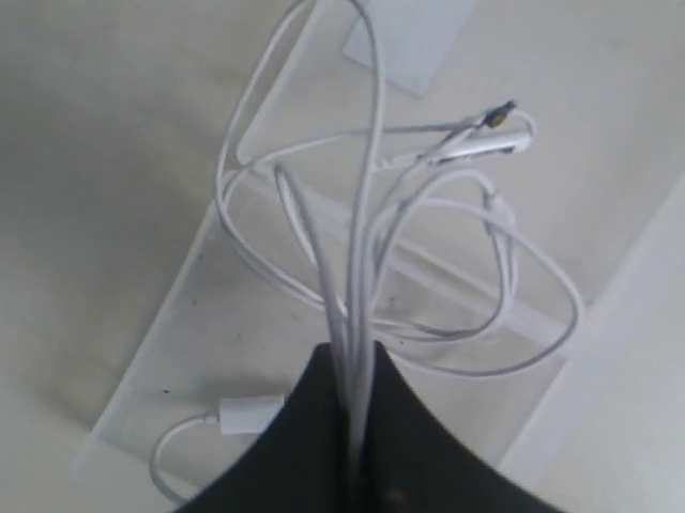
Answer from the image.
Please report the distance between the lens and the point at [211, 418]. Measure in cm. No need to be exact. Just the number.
16
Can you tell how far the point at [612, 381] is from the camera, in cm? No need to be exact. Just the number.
15
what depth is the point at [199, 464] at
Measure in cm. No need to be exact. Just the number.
16
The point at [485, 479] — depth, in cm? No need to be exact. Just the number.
7
